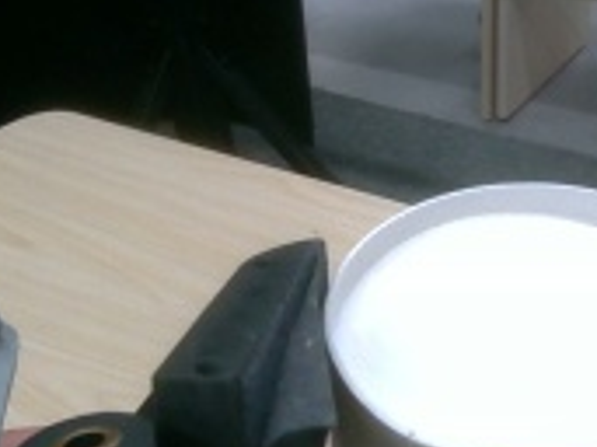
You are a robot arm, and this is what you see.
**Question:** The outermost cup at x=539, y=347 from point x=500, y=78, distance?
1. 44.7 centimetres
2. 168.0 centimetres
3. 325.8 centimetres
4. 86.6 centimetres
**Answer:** 2.

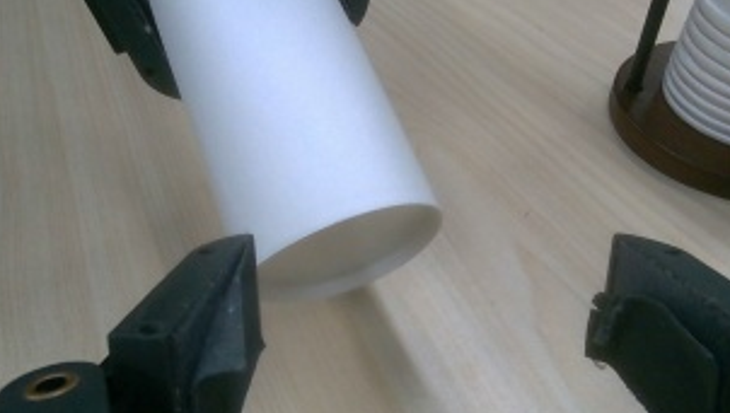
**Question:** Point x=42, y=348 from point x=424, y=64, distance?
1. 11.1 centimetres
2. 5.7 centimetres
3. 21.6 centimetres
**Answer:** 3.

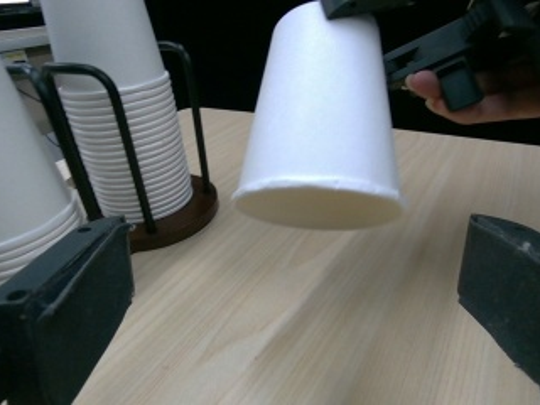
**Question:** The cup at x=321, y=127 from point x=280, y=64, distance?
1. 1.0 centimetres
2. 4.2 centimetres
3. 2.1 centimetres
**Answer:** 2.

